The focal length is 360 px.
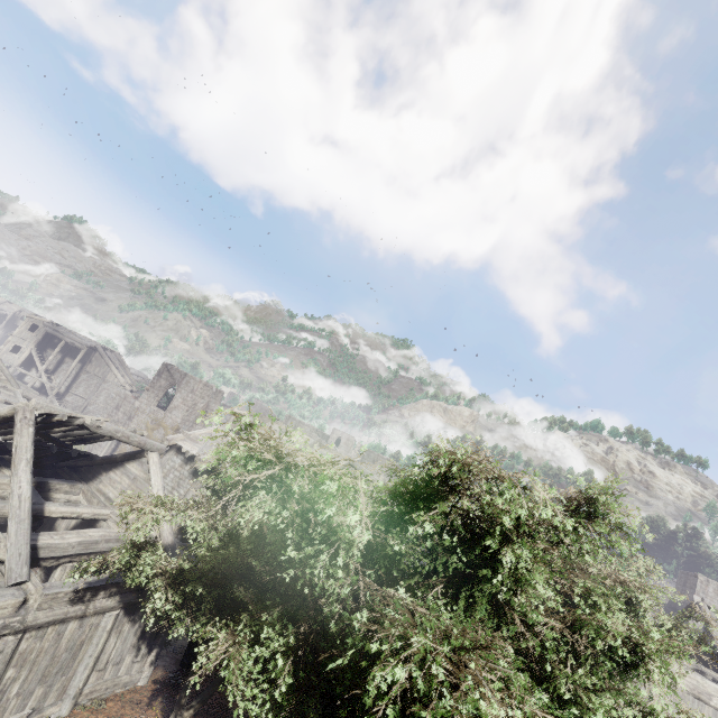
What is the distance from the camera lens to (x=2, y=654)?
7918mm

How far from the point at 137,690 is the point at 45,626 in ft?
15.7

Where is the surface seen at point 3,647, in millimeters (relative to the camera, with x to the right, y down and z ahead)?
(-7843, 6381, 7930)

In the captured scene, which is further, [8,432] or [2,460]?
[2,460]

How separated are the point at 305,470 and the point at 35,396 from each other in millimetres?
30395

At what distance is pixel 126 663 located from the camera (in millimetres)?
10898

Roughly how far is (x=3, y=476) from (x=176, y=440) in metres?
6.59

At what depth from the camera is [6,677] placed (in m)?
8.13

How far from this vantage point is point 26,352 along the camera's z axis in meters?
39.7

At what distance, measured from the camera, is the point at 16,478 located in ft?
31.8

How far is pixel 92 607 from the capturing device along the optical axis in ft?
31.1

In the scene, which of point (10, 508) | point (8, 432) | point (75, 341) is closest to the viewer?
point (10, 508)

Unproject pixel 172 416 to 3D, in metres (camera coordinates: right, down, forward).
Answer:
(-17.85, 5.52, 34.31)

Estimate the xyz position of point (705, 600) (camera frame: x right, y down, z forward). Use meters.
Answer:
(18.15, 12.68, 18.83)

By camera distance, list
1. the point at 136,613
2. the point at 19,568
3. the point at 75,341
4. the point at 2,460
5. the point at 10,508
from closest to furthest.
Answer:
the point at 19,568 < the point at 10,508 < the point at 136,613 < the point at 2,460 < the point at 75,341

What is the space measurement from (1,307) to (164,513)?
8160 centimetres

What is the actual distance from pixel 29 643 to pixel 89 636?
1542 mm

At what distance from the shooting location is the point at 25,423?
10.7 m

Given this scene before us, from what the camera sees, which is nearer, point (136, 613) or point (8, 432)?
point (136, 613)

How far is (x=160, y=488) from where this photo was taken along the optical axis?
548 inches

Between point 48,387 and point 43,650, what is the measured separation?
135ft

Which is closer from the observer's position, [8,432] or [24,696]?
[24,696]

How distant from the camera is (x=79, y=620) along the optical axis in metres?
9.32
